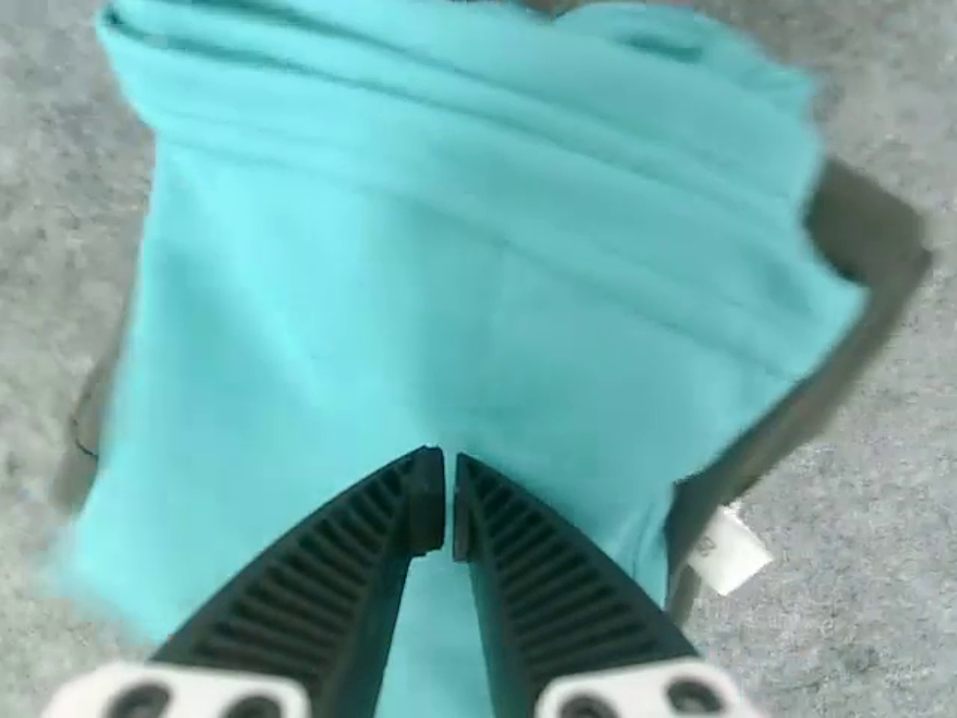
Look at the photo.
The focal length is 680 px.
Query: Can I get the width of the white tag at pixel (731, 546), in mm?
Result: 14 millimeters.
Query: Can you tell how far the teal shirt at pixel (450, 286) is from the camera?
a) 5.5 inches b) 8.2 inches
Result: a)
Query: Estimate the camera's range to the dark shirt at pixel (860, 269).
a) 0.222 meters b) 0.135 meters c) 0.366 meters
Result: b)
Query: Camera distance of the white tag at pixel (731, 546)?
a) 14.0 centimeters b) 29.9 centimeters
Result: a)
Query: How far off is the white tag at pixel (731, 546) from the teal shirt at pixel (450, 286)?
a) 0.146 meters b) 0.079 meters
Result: b)
